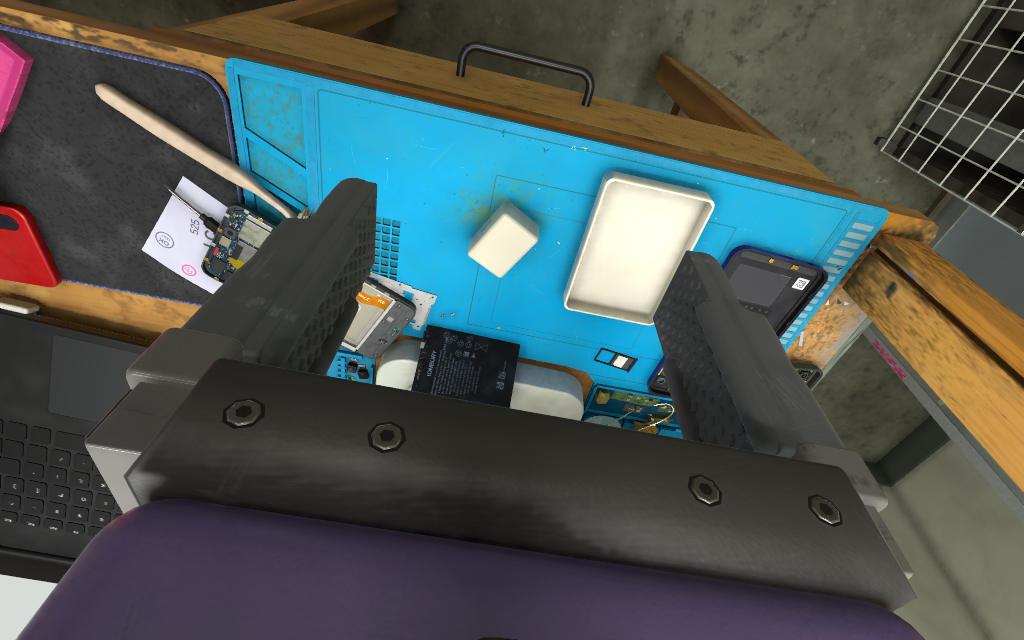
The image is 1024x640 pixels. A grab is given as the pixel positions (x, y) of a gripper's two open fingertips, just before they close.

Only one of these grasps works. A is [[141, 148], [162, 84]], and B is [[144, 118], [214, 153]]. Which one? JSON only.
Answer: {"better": "A", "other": "too_narrow"}

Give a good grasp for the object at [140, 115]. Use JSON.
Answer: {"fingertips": [[197, 169], [212, 132]]}

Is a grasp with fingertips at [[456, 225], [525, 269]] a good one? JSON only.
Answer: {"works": true}

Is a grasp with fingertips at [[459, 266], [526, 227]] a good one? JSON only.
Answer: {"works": false, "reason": "finger_hits_object"}

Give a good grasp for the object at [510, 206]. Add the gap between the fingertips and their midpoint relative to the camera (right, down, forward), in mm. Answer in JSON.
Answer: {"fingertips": [[474, 211], [531, 255]], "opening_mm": 54, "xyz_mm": [-6, -63, 349]}

